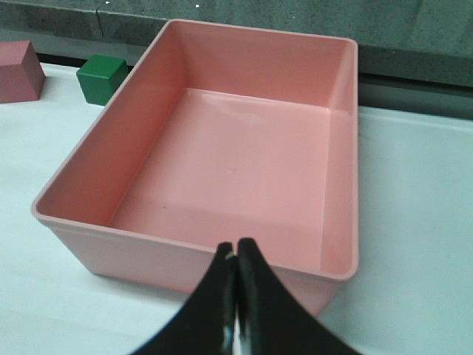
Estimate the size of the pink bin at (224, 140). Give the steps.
Actual size ≈ 23.7 cm
Opposite edges: (76, 147), (356, 179)
Size in the image = √((356 − 76)² + (179 − 147)²) = 282 px
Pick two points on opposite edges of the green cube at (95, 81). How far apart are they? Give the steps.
Actual size ≈ 6.6 cm
Opposite edges: (85, 96), (113, 58)
Size in the image = √((113 − 85)² + (96 − 58)²) = 47 px
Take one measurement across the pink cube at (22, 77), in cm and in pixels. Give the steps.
Actual size ≈ 8.1 cm
Opposite edges: (22, 41), (22, 100)
Size in the image = 100 − 41 = 59 px
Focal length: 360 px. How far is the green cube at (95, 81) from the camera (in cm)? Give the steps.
Depth = focal length × actual size ÷ size in the image = 360 × 6.6 ÷ 47 = 50.6 cm
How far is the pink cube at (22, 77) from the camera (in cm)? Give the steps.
Depth = focal length × actual size ÷ size in the image = 360 × 8.1 ÷ 59 = 49.4 cm
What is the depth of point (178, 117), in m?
0.495
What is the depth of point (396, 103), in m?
0.518
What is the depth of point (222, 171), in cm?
43.0
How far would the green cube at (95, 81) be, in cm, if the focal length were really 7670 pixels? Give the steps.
Depth = focal length × actual size ÷ size in the image = 7670 × 6.6 ÷ 47 = 1077.1 cm
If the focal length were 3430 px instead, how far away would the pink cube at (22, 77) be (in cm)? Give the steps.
Depth = focal length × actual size ÷ size in the image = 3430 × 8.1 ÷ 59 = 470.9 cm
